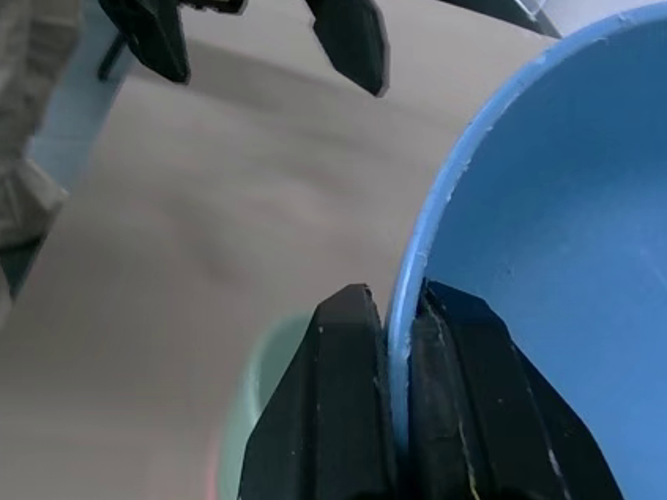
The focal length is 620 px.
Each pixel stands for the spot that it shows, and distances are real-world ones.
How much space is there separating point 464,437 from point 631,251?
85 mm

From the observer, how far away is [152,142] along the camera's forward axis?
0.373 meters

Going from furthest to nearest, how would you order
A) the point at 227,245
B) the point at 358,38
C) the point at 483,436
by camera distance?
the point at 227,245, the point at 358,38, the point at 483,436

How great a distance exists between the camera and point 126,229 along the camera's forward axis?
1.062 feet

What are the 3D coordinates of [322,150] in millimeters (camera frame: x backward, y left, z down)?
(-417, 7, -67)

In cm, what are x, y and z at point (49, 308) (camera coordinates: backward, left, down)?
(-27.9, 12.7, 2.6)

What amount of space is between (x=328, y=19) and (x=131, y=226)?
0.485 feet

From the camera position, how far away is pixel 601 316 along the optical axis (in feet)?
0.427

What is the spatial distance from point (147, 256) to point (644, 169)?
0.249 m

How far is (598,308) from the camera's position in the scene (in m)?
0.130

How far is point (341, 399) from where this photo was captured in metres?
0.068

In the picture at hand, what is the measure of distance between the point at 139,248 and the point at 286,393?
10.41 inches

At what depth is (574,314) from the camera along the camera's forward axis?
0.128 m

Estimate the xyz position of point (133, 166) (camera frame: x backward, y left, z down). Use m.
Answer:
(-0.355, 0.115, -0.048)

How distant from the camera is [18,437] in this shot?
23.7 centimetres

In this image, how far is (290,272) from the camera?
337 millimetres

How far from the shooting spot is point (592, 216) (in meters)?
0.126

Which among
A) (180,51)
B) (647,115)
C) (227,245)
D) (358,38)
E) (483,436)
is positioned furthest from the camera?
(227,245)

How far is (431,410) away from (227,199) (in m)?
0.305

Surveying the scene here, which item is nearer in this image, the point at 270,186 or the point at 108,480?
the point at 108,480

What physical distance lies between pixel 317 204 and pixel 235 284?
3.41 inches

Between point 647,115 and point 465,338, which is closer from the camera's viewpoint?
point 465,338

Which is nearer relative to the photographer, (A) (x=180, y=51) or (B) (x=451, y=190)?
(B) (x=451, y=190)
